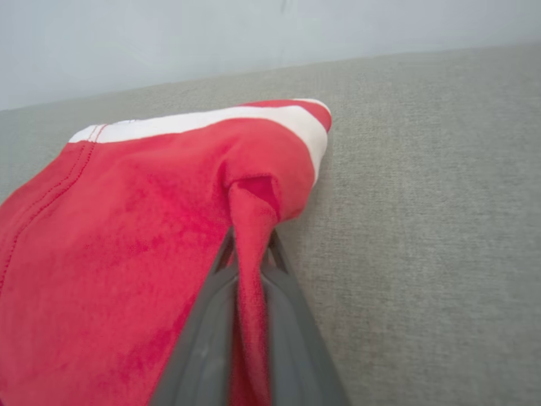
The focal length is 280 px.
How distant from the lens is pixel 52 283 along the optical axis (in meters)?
0.125

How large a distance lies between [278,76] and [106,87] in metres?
0.365

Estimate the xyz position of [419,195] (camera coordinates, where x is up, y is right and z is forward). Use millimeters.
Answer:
(3, 71, 135)

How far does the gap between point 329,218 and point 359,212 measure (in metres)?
0.015

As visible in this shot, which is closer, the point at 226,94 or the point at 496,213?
the point at 496,213

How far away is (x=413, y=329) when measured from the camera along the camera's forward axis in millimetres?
103

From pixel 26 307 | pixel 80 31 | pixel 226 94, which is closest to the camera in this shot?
pixel 26 307

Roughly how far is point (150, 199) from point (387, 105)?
154 millimetres

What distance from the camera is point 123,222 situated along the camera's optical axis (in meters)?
0.133

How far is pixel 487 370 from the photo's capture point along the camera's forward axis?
0.309ft

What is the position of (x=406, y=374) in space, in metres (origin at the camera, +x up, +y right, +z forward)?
(-0.060, 0.047, 0.097)

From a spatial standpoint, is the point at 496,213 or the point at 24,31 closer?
the point at 496,213

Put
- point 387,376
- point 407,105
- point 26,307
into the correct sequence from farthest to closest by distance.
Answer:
point 407,105 > point 26,307 > point 387,376

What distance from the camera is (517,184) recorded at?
132 mm

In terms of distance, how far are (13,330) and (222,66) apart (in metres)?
0.377

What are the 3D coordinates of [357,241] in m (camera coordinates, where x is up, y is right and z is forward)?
(-0.017, 0.039, 0.125)

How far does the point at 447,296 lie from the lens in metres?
0.109

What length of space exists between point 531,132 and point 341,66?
0.435 feet

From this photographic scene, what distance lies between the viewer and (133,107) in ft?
0.747

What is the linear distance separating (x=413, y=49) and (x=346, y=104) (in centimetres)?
23.5

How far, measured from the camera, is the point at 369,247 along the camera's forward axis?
0.403 ft

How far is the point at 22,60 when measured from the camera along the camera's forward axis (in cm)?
41.6

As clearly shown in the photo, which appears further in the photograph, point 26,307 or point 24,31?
point 24,31
